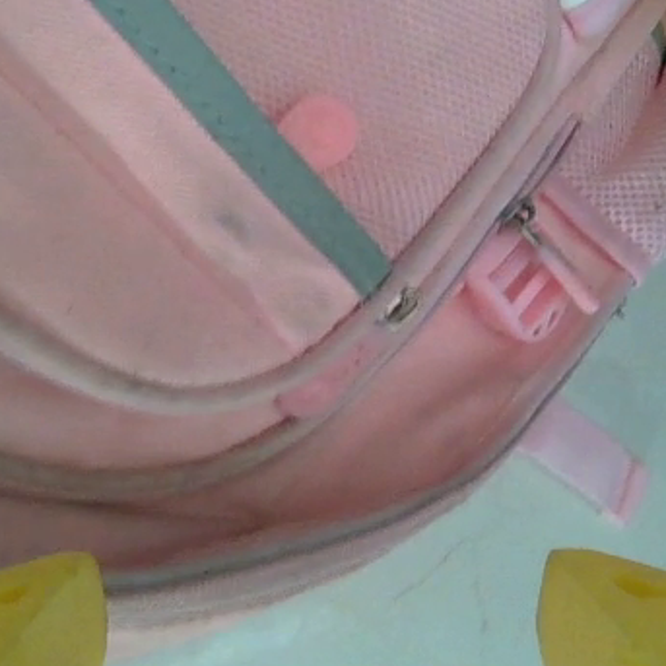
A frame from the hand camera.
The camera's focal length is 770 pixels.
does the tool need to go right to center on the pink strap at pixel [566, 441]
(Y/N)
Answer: Y
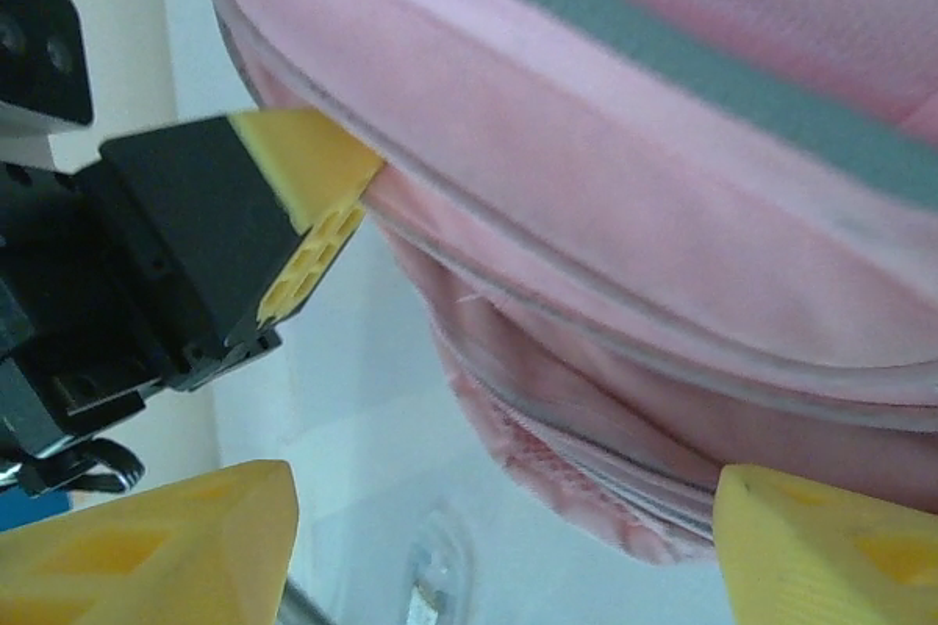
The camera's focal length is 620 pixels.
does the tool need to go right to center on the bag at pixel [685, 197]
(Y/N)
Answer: Y
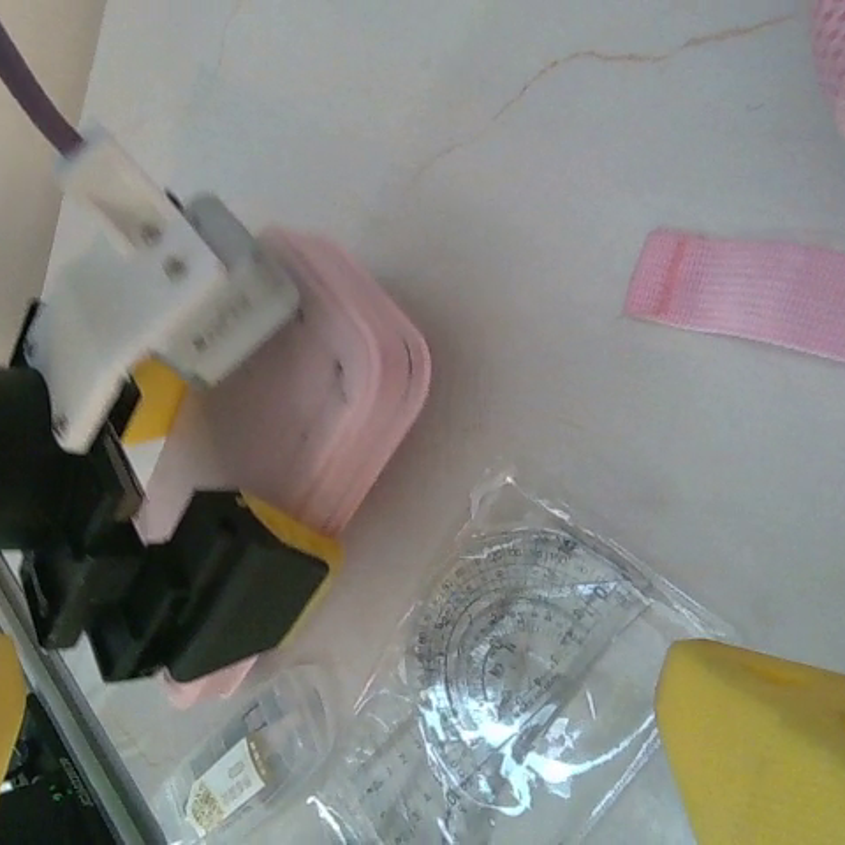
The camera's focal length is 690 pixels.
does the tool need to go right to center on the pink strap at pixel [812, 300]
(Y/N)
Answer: Y
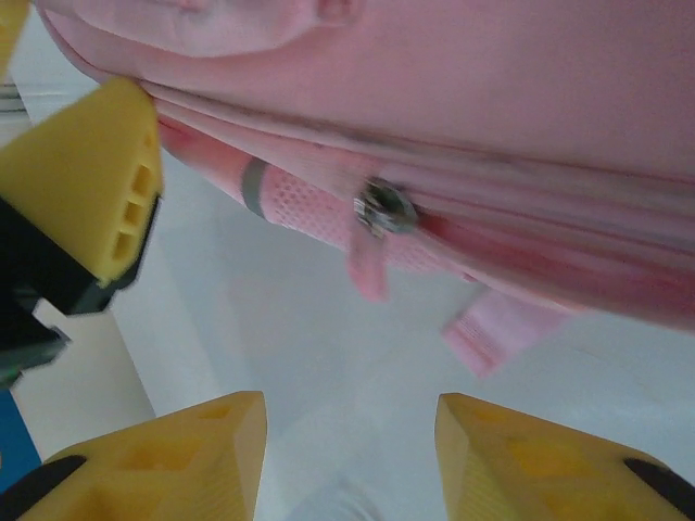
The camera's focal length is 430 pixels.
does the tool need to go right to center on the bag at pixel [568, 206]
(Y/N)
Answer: Y
